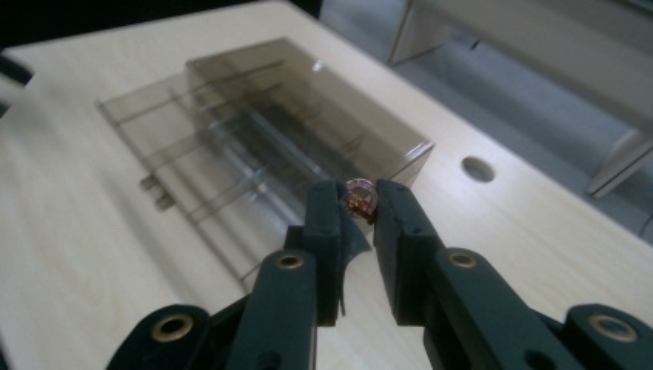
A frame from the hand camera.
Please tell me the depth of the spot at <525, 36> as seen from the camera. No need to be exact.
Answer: Around 54 in
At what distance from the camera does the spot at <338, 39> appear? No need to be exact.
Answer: Around 25 in
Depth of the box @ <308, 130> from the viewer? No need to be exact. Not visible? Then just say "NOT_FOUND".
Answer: Around 17 in
